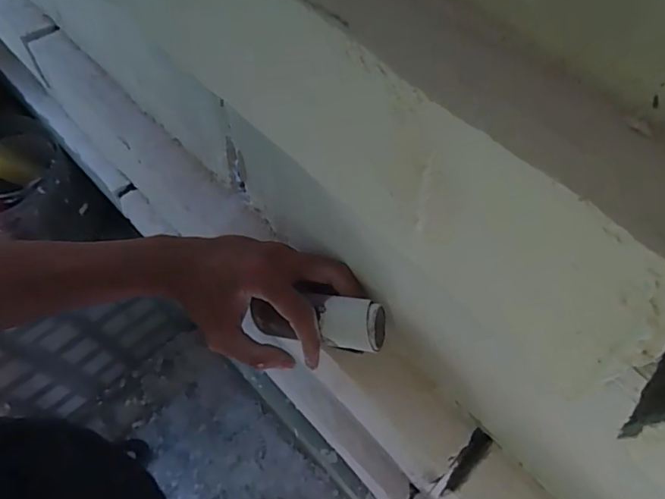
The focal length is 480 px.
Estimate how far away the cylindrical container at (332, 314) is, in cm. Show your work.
Edges: (250, 302), (385, 327)
Real size: about 10.0 cm
Apparent size = sqrt((385 - 250)^2 + (327 - 302)^2) = 137 px
Distance from the camera = focal length * real size / apparent size = 480 * 10.0 / 137 = 35.0 cm
